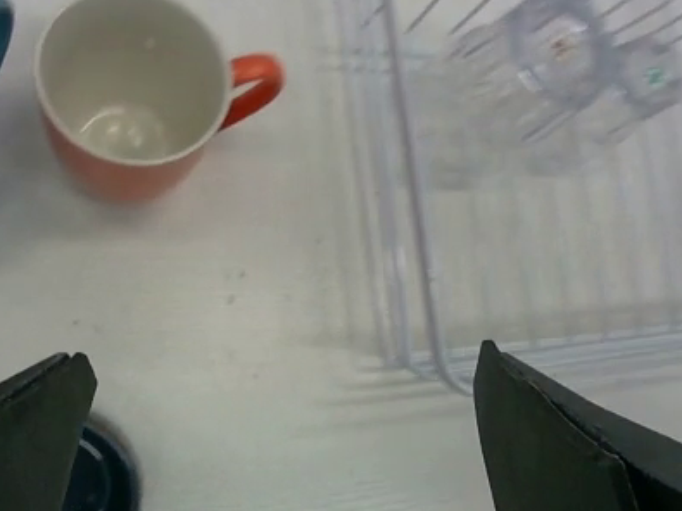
Question: In three-dimensional space, how far apart are the orange mug near (137, 94) and pixel (144, 223)?
A. 6.9 cm
B. 0.8 cm
C. 3.4 cm
D. 1.6 cm
Answer: A.

Question: What's the distance from my viewpoint to the orange mug near (137, 94)?
A. 75.2 cm
B. 15.6 cm
C. 34.3 cm
D. 164.8 cm
Answer: C.

Question: Who is nearer to the camera, pixel (21, 501) or pixel (297, 9)?
A. pixel (297, 9)
B. pixel (21, 501)
Answer: B.

Question: Pixel (271, 4) and pixel (56, 335): which of them is farther from the lens?
A. pixel (56, 335)
B. pixel (271, 4)
Answer: B.

